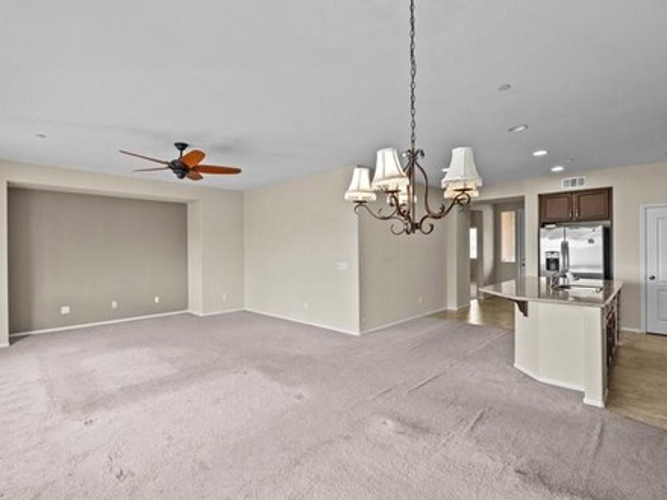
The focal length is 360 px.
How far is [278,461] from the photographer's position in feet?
7.33

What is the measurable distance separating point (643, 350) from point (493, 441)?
3.61 m

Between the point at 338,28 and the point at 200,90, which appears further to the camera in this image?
the point at 200,90

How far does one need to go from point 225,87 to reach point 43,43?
3.74ft

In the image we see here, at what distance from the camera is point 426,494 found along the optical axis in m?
1.99

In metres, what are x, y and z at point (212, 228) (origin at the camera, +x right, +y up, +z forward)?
(-2.47, 0.44, 7.07)

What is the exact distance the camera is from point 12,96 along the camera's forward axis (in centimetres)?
278

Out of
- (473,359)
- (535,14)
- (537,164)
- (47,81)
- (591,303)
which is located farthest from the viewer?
(537,164)

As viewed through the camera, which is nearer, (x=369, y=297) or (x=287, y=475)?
(x=287, y=475)

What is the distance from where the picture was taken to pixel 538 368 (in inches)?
147

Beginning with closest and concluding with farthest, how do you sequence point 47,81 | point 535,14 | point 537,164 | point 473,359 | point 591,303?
point 535,14 → point 47,81 → point 591,303 → point 473,359 → point 537,164

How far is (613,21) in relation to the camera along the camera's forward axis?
2.14 m

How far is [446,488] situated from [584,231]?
553cm

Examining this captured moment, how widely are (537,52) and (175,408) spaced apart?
3.72 meters

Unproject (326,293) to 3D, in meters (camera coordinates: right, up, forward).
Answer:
(-0.15, -0.71, 5.94)

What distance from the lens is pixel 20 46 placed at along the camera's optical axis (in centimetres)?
210

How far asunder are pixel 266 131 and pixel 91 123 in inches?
68.0

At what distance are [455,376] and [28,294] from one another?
633 cm

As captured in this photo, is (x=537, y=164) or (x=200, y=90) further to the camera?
(x=537, y=164)

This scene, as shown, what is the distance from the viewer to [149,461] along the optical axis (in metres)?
2.19

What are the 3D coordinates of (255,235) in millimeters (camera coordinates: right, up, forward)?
(-1650, 294, 7279)

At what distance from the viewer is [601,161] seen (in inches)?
214

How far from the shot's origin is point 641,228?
5.77 metres
